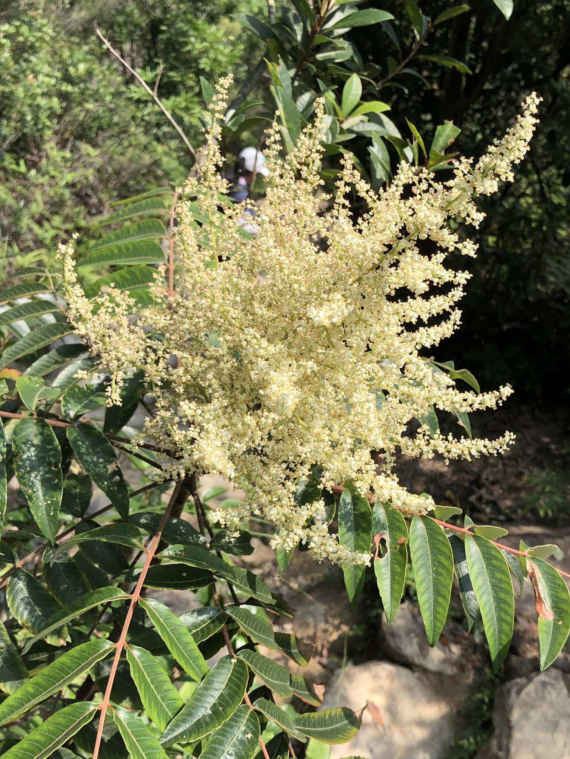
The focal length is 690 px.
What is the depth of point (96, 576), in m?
0.513
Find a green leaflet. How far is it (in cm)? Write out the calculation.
Position in the image: (492, 593)
Endpoints: (479, 536), (497, 669)
Apparent size = √((497 − 479)² + (669 − 536)²) = 134 px
Physical size ≈ 8.3 cm
Distance = focal length × physical size ÷ apparent size = 690 × 8.3 ÷ 134 = 42.7 cm
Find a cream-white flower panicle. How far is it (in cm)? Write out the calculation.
Position in the image: (307, 330)
Endpoints: (178, 474), (527, 99)
Apparent size = √((527 − 178)² + (474 − 99)²) = 512 px
Physical size ≈ 30.8 cm
Distance = focal length × physical size ÷ apparent size = 690 × 30.8 ÷ 512 = 41.5 cm
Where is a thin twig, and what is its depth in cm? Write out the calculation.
Position in the image: (147, 88)
Endpoints: (93, 24), (195, 156)
Apparent size = √((195 − 93)² + (156 − 24)²) = 167 px
Physical size ≈ 14.3 cm
Distance = focal length × physical size ÷ apparent size = 690 × 14.3 ÷ 167 = 59.1 cm
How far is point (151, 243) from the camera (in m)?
0.553
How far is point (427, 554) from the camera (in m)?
0.431
